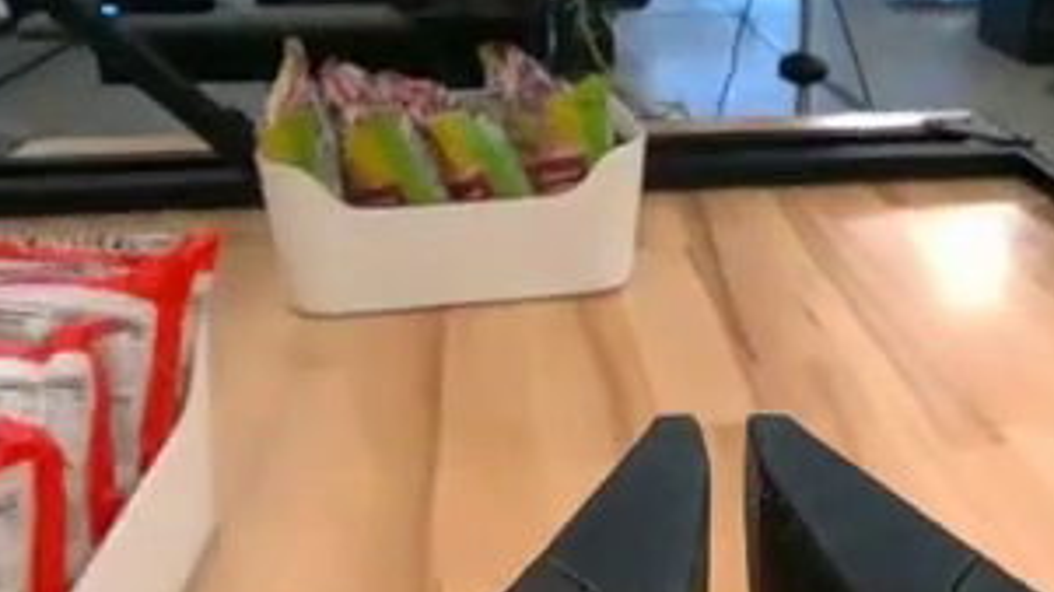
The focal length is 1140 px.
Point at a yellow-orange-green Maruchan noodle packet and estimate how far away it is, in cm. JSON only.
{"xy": [481, 169], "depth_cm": 56.0}
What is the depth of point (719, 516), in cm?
8.8
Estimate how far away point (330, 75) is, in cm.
57.3
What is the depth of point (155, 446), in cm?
35.2
